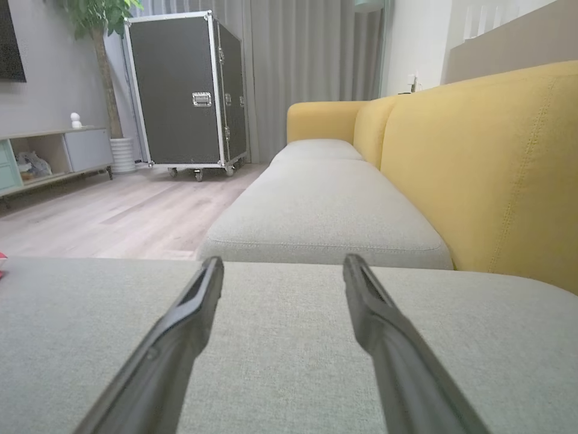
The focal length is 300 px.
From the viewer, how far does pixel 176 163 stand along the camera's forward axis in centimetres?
267.8

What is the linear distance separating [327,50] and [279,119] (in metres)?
0.872

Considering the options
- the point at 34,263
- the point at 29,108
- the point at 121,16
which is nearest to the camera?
the point at 34,263

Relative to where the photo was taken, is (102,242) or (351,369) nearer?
(351,369)

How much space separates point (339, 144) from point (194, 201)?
1165 millimetres

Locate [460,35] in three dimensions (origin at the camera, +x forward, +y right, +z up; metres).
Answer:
(1.548, 0.858, 0.906)

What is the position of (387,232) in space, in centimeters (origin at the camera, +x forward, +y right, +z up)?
(64.1, 21.0, -3.4)

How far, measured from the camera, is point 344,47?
10.918 ft

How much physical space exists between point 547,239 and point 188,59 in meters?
2.606

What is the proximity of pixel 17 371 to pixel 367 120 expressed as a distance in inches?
79.16

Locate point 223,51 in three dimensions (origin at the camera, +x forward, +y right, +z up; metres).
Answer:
(2.580, -0.558, 1.390)

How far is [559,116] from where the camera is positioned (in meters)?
0.471

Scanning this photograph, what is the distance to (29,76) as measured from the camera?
92.46 inches

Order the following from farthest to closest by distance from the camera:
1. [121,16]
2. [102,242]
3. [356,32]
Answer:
[356,32], [121,16], [102,242]

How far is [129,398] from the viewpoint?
57 millimetres

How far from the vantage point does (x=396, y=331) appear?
72mm

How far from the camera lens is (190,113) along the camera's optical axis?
99.81 inches

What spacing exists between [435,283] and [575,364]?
16.6 cm

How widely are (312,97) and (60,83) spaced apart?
2482mm

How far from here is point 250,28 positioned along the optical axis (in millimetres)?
3345

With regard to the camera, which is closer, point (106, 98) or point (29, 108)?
point (29, 108)

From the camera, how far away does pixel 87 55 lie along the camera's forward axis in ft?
9.727

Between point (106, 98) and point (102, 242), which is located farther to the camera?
point (106, 98)
